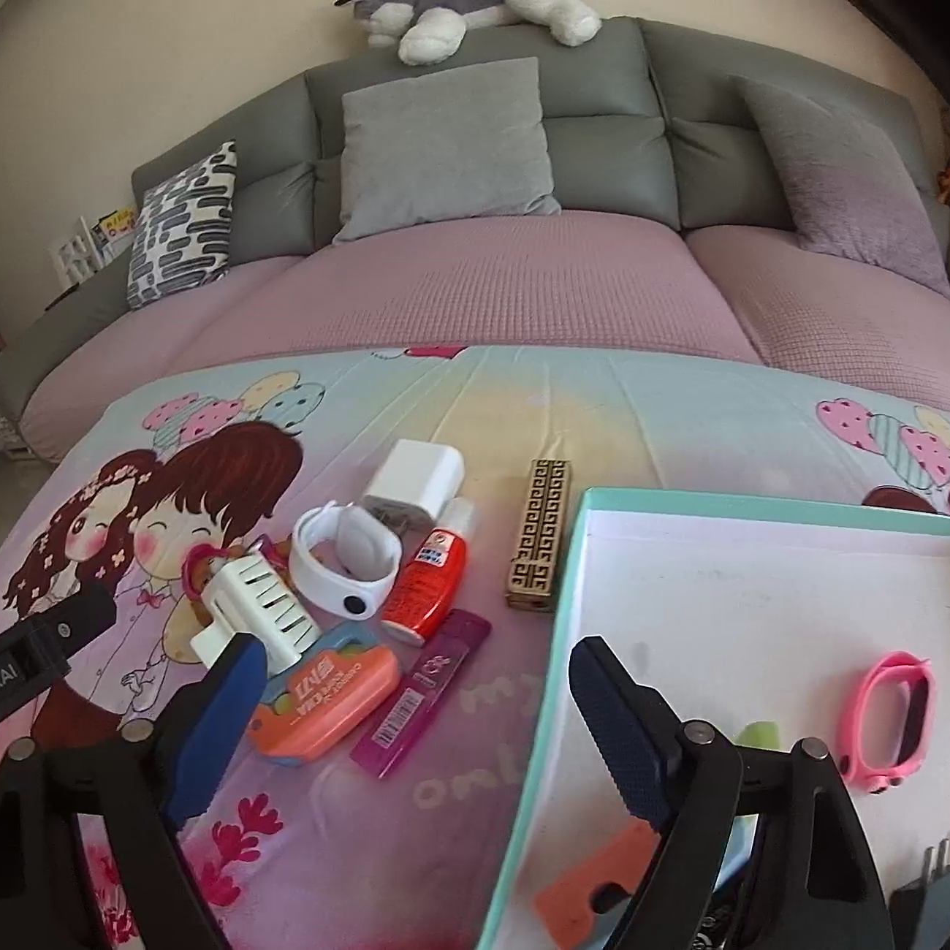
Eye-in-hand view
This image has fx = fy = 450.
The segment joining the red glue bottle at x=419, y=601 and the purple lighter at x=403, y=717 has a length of 5.0 centimetres.
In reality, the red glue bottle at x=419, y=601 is 2.4 centimetres wide.
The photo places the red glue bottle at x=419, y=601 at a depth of 19.0 centimetres.
